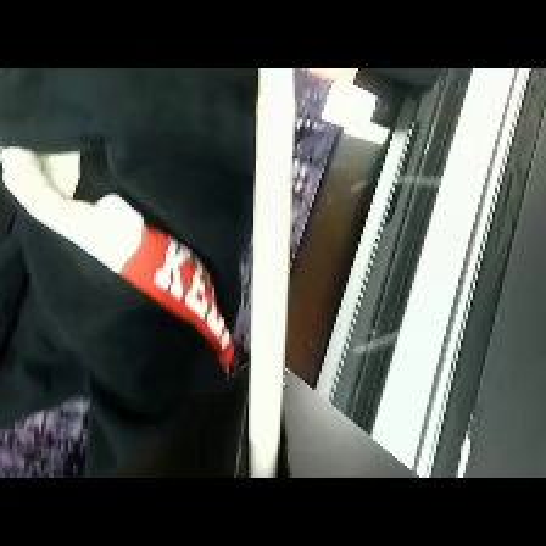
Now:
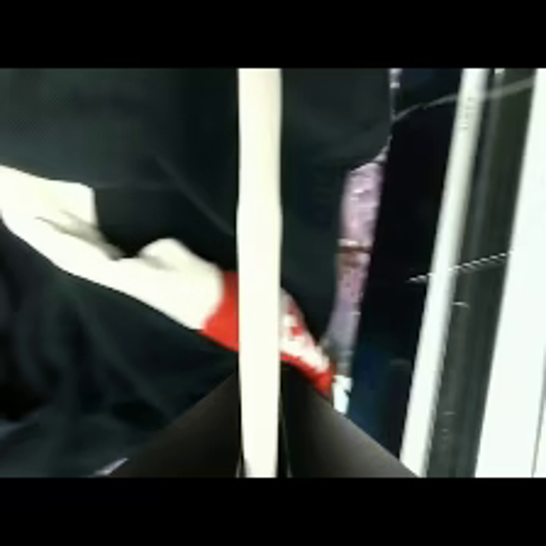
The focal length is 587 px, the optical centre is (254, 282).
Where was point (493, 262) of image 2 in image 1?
[395, 290]
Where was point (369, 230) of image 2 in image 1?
[291, 250]
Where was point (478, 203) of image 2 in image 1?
[388, 240]
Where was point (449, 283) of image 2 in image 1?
[356, 305]
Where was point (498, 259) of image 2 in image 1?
[400, 288]
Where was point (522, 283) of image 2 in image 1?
[417, 310]
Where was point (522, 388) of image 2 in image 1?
[409, 401]
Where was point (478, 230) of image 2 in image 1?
[386, 262]
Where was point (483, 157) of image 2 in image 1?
[396, 202]
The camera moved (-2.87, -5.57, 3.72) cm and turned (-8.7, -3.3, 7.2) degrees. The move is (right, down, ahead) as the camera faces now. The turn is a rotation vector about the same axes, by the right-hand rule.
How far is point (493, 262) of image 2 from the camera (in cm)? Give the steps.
In image 1: (395, 290)
Lens distortion: small
With the camera's turn undone = (395, 290) rotated by (8.7, 3.3, -7.2) degrees = (427, 179)
Shift in y = 179 - 262 = -83 px
Pixels from centre = 179 - 282 = -103 px
Depth = (focal length * move down - pixels from centre * move ahead) / shift = (587 * (-5.57) - (-103) * 3.72) / (-83) = (-3269.59 - (-383.16)) / (-83) = -2886.43 / (-83) = 34.8 cm
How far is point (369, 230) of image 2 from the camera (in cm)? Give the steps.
In image 1: (291, 250)
Lens distortion: small
With the camera's turn undone = (291, 250) rotated by (8.7, 3.3, -7.2) degrees = (316, 152)
Shift in y = 152 - 230 = -78 px
Pixels from centre = 152 - 282 = -130 px
Depth = (focal length * move down - pixels from centre * move ahead) / shift = (587 * (-5.57) - (-130) * 3.72) / (-78) = (-3269.59 - (-483.6)) / (-78) = -2785.99 / (-78) = 35.7 cm
